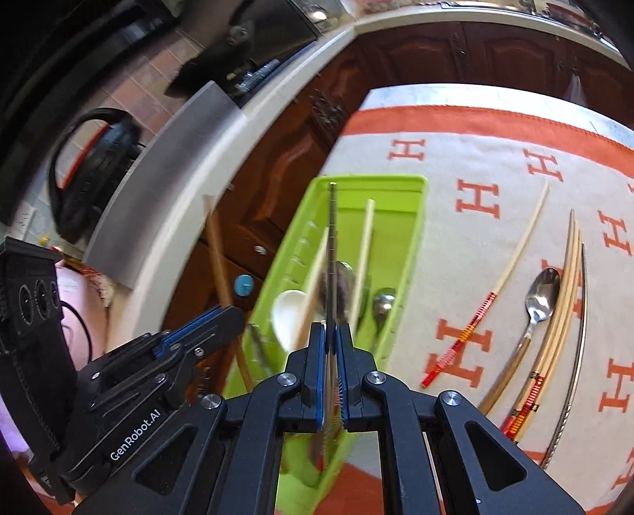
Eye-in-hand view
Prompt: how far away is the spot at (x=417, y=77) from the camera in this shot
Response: The spot at (x=417, y=77) sits 60.2 centimeters from the camera.

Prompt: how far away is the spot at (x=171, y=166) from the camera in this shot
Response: The camera sees the spot at (x=171, y=166) at a depth of 28.0 centimeters.

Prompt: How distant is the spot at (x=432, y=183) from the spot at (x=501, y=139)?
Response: The vector from the spot at (x=501, y=139) to the spot at (x=432, y=183) has a length of 12.7 centimeters.

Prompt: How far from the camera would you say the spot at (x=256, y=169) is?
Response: Measured from the camera, the spot at (x=256, y=169) is 37.4 centimeters away.

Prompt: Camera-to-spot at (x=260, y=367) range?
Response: The spot at (x=260, y=367) has a depth from the camera of 20.7 centimeters.

